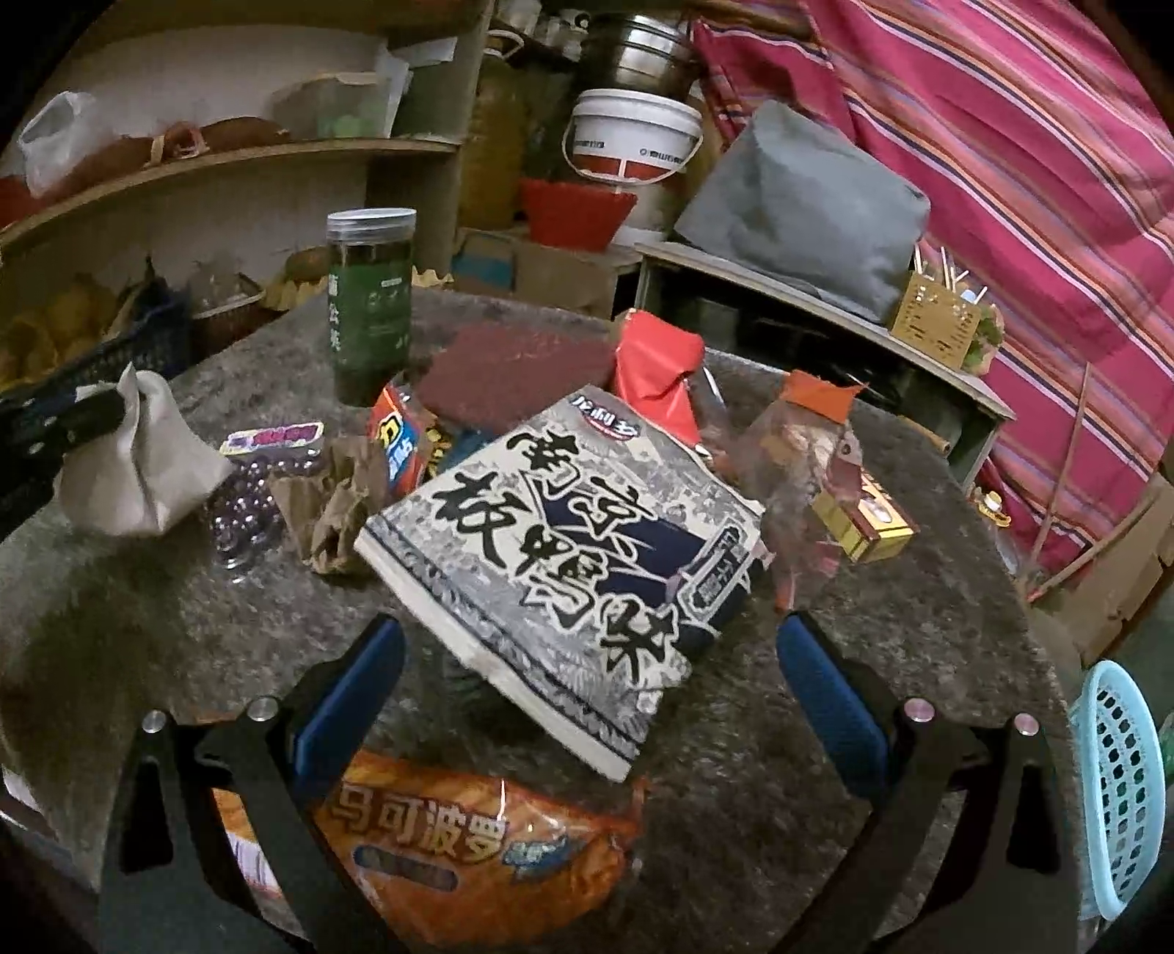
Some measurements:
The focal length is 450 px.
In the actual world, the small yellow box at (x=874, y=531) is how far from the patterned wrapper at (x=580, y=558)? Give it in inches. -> 7.7
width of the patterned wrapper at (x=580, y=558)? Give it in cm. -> 8.7
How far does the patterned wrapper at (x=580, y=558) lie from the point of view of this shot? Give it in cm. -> 12.2
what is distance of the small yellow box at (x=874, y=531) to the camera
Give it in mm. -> 223
